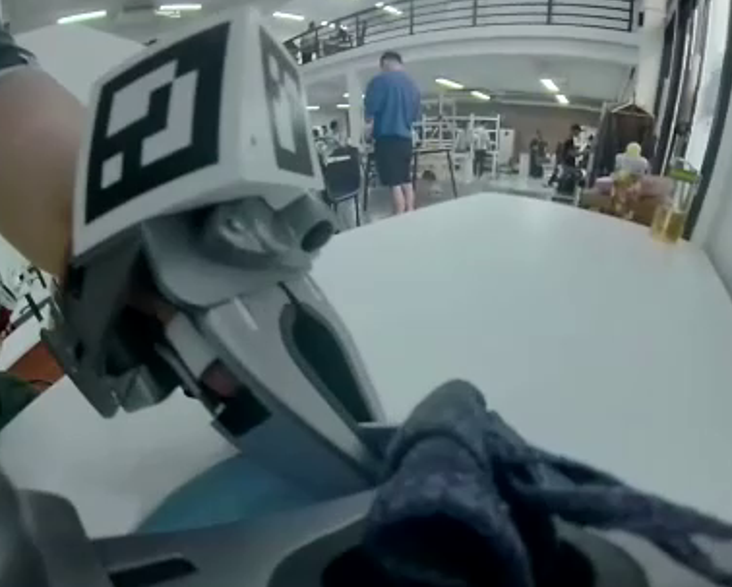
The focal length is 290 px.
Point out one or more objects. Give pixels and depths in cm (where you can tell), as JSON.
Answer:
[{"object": "plate", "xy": [225, 494]}, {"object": "person", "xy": [392, 111], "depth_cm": 232.5}, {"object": "bunched cloth", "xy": [448, 498]}]

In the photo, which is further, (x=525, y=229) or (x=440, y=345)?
(x=525, y=229)

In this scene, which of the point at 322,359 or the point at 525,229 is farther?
the point at 525,229

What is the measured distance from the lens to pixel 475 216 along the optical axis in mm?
550

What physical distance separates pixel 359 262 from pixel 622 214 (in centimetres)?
69.6

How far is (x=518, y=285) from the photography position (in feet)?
0.994

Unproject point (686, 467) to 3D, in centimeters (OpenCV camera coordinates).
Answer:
(19.5, 11.1, 8.7)

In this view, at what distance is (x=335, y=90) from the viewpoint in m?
5.594

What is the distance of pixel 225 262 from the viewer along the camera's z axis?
0.101 meters

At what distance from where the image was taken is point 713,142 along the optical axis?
0.707 metres

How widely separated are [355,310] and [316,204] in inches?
6.99

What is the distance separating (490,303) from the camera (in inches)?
11.08

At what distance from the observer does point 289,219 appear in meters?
0.131

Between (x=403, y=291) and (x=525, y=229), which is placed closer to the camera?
(x=403, y=291)

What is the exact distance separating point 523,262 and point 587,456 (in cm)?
28.4

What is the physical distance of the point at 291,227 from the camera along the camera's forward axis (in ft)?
0.431

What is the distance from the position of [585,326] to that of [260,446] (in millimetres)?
281

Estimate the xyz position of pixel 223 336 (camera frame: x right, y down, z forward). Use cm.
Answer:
(-4.3, 1.2, 8.9)
